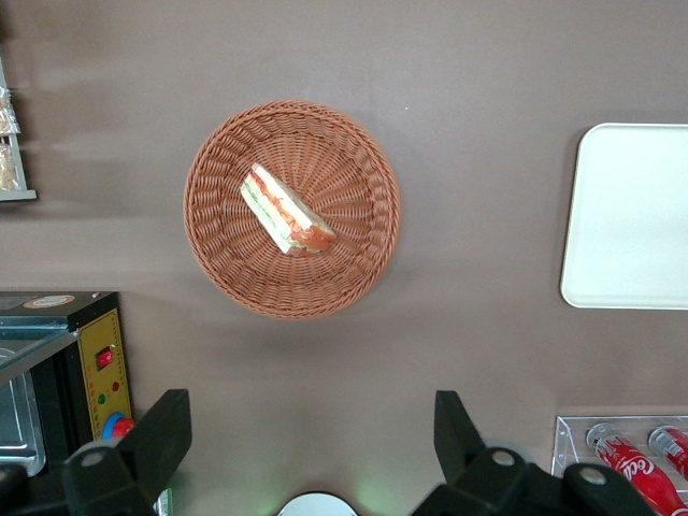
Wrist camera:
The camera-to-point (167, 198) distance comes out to 61 centimetres.
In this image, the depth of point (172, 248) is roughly 63 centimetres.
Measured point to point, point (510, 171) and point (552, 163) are 6 centimetres apart.
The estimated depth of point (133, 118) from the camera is 59 centimetres.
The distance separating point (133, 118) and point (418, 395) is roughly 60 centimetres.
